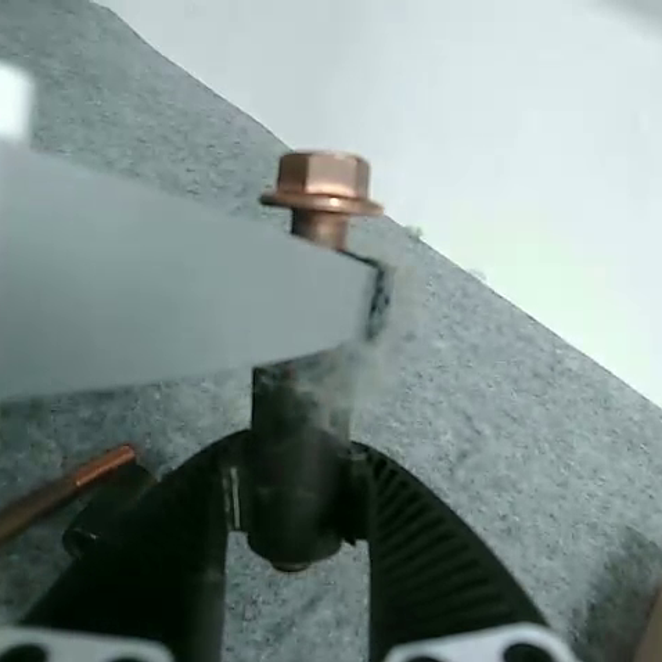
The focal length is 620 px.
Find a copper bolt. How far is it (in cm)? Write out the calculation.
Location: (324, 186)
Opposite edges: (292, 224), (359, 157)
Size in the image = sqrt((359 - 292)^2 + (224 - 157)^2) = 95 px
Physical size: about 1.6 cm
Depth = focal length * physical size / size in the image = 620 * 1.6 / 95 = 10.4 cm
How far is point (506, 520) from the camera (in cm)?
29.3
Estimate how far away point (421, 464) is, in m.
0.301
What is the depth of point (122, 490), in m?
0.218
